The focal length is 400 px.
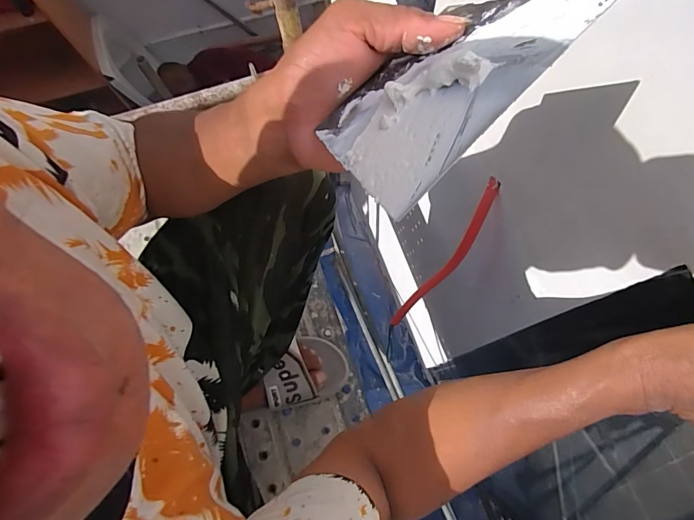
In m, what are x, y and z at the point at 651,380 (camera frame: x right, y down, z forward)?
(0.190, 0.075, 0.236)

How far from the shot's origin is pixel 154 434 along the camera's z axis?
9.91 inches

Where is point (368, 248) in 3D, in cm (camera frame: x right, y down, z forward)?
(15.3, -7.9, 283.1)

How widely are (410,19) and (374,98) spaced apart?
4.1 cm

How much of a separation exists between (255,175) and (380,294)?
250.8 cm

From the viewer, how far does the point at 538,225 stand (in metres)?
0.570

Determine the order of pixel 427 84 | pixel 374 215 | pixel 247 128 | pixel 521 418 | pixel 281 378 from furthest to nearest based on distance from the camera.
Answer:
pixel 374 215 > pixel 281 378 > pixel 521 418 > pixel 247 128 > pixel 427 84

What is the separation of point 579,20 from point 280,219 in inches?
10.98

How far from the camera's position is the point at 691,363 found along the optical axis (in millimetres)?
222

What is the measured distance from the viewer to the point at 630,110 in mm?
338

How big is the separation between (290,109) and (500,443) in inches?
10.57

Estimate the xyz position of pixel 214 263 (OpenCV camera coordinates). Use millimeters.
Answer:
(-127, 4, 397)

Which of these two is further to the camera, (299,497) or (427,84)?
(299,497)

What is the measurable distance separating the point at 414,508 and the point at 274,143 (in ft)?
0.974

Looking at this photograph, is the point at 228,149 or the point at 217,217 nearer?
the point at 228,149

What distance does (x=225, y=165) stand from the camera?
29.4 cm

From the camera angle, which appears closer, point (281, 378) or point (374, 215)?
point (281, 378)

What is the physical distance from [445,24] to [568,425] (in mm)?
266

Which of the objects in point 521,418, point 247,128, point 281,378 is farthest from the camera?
point 281,378

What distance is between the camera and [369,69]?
21.9 cm

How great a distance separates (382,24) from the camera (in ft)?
0.670

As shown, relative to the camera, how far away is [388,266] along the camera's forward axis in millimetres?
2663

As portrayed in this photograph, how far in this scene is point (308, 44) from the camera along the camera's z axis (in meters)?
0.211
